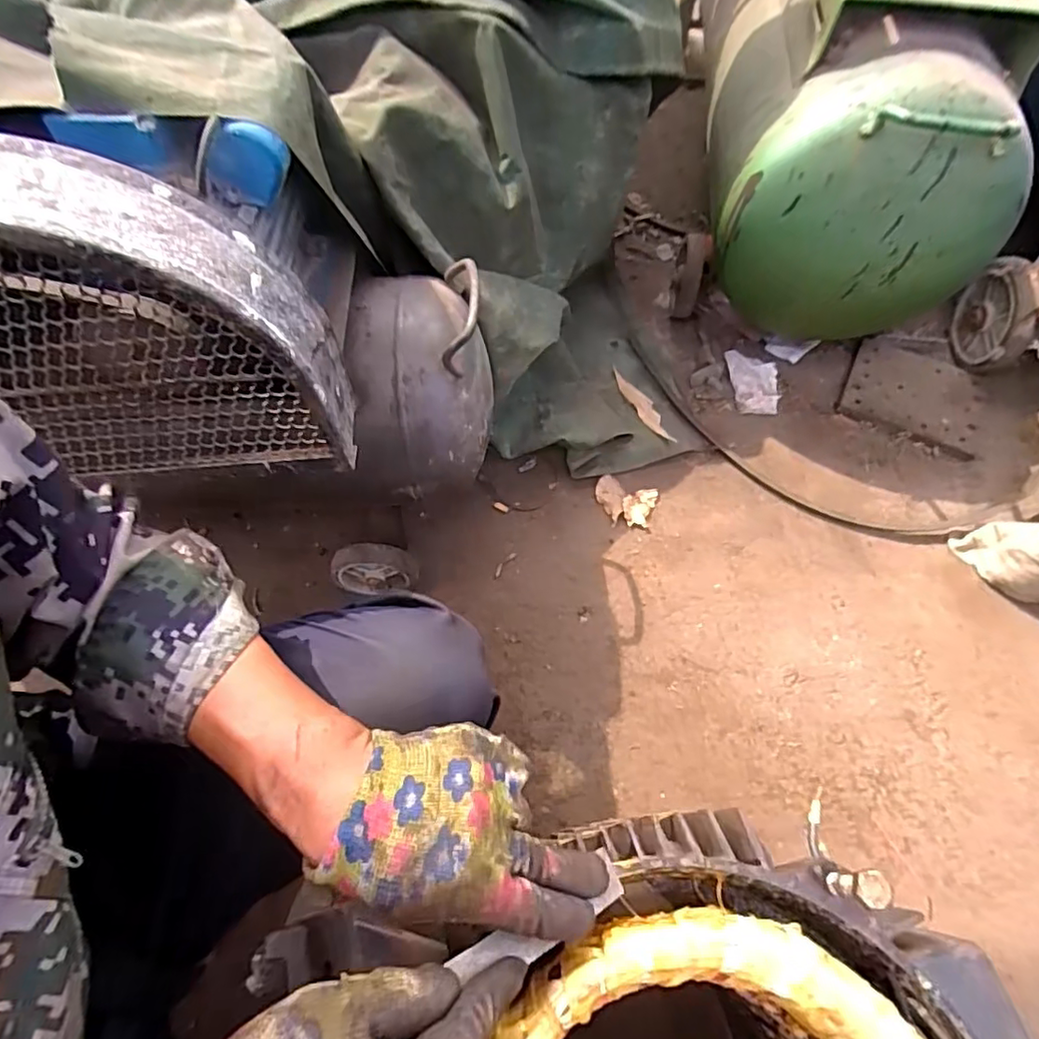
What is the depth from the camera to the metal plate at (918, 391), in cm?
104.0
